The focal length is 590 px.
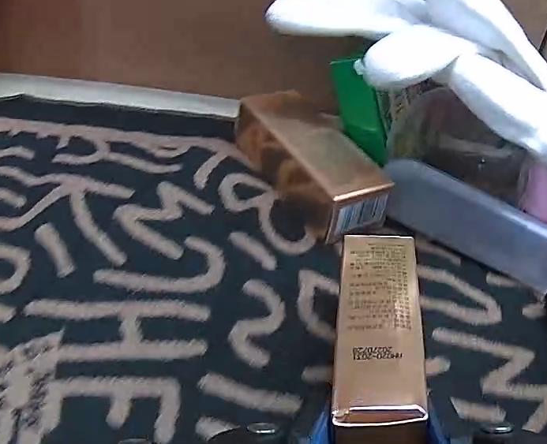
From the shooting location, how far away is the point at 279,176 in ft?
0.828

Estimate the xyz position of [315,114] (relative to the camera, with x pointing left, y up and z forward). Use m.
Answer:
(-0.018, 0.049, 0.267)

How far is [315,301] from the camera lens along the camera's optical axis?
0.696 ft

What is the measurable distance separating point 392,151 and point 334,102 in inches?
2.94

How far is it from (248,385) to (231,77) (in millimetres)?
184

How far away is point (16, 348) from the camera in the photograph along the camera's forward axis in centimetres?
17.7

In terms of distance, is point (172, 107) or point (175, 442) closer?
point (175, 442)

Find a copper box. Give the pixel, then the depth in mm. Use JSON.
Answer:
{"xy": [379, 352], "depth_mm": 131}

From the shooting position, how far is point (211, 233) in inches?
9.12

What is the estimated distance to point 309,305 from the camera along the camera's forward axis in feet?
0.689

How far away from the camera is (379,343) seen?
0.437 feet

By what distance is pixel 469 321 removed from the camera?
0.214 meters

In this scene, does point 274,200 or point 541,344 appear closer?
point 541,344

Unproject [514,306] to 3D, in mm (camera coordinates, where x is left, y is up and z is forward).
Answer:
(-97, -34, 223)

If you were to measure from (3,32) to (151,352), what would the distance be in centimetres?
22.1

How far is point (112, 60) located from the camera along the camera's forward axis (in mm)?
308

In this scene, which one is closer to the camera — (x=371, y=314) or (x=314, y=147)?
(x=371, y=314)

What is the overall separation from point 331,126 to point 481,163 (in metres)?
0.069
